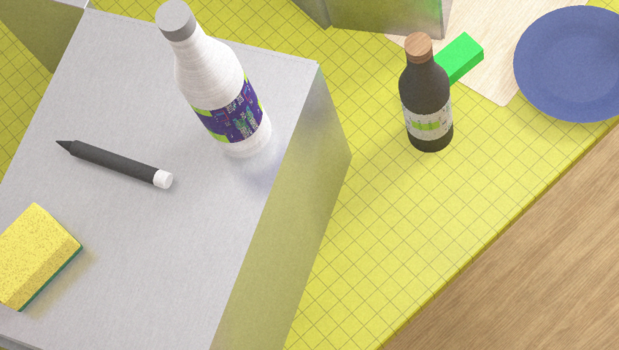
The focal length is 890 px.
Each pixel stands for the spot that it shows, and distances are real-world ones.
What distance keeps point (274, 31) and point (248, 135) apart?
1.394 feet

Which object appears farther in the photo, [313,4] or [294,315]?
[313,4]

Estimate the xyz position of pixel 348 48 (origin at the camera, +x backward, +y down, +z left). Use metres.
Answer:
(-1.243, -0.176, -0.054)

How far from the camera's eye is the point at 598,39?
1.172 metres

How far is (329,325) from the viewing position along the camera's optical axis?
110.4 centimetres

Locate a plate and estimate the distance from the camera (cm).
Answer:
(571,63), 116.7 cm

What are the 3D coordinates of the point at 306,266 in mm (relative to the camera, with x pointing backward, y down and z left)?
(-1110, 114, 3)

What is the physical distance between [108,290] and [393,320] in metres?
0.366

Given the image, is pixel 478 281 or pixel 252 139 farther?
pixel 478 281

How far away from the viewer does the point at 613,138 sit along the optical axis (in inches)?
78.22

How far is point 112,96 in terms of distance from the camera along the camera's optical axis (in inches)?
38.69

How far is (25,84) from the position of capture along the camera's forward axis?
1.321m

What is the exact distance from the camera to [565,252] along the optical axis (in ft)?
6.277

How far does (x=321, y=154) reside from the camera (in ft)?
3.424

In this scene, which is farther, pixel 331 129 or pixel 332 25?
pixel 332 25

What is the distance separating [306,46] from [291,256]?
0.354 meters

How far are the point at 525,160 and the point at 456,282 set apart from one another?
83.6 centimetres

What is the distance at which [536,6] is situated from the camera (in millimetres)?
1212
